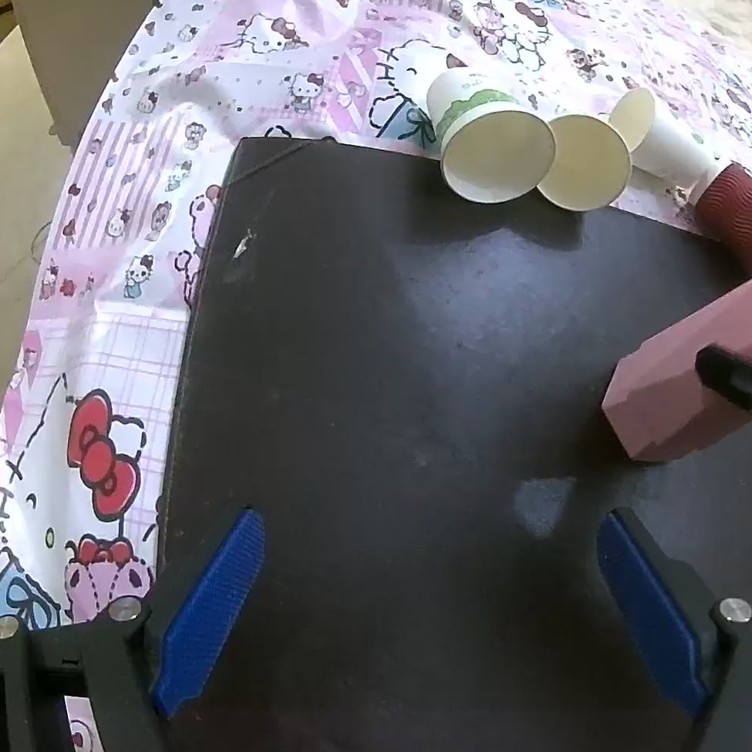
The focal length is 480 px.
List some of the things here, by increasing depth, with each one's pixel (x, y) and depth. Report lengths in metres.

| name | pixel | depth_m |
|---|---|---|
| white paper cup | [495, 149] | 0.251 |
| white paper cup | [591, 165] | 0.276 |
| white paper cup | [662, 146] | 0.308 |

